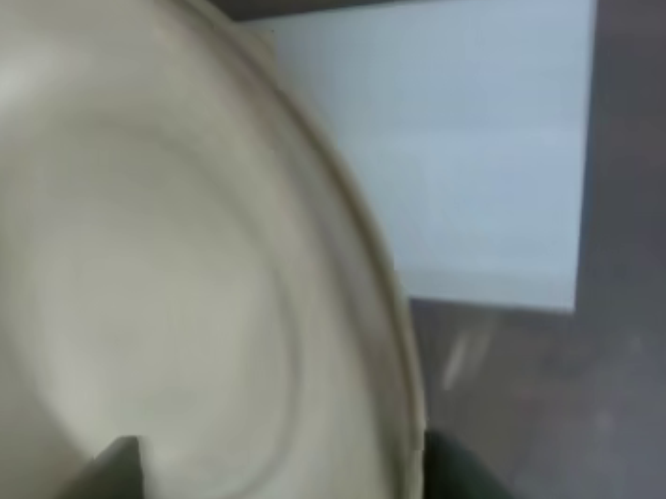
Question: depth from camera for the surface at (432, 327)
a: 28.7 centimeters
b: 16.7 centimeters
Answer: b

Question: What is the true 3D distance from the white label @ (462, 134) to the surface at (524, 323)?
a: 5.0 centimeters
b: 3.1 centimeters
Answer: a

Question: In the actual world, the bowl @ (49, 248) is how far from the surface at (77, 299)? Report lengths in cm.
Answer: 1.7 centimeters

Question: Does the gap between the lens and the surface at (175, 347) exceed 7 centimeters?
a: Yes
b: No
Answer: a

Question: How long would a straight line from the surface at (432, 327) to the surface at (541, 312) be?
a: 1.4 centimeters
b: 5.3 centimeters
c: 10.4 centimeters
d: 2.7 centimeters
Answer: d

